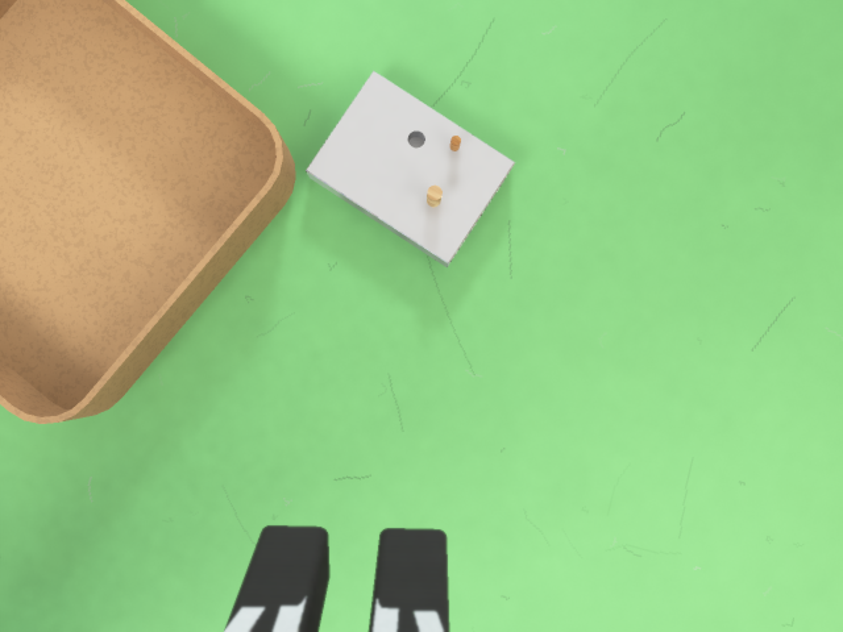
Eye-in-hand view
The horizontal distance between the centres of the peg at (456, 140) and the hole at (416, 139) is 1.6 centimeters.
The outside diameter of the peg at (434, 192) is 0.6 centimeters.
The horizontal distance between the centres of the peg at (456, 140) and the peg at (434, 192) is 2.4 centimeters.
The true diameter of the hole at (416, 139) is 0.7 centimeters.
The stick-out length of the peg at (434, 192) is 1.3 centimeters.
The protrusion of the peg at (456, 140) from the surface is 0.8 centimeters.
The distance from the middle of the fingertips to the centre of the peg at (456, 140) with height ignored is 11.8 centimeters.
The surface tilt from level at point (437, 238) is 0 degrees.
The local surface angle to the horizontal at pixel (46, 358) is 0 degrees.
